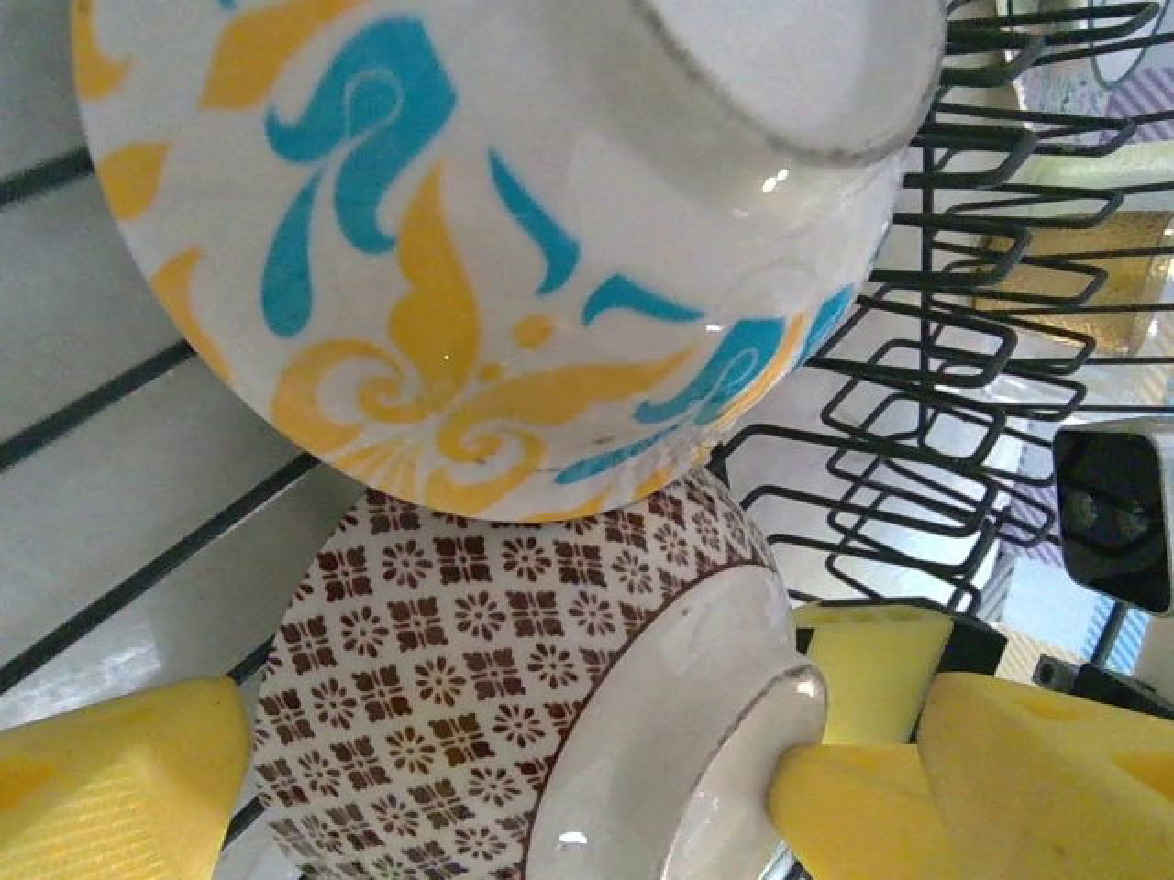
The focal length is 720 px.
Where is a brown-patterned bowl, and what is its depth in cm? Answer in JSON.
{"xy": [560, 701], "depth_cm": 9.3}
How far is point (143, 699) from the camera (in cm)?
8.3
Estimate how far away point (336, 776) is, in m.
0.097
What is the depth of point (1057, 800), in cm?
6.8
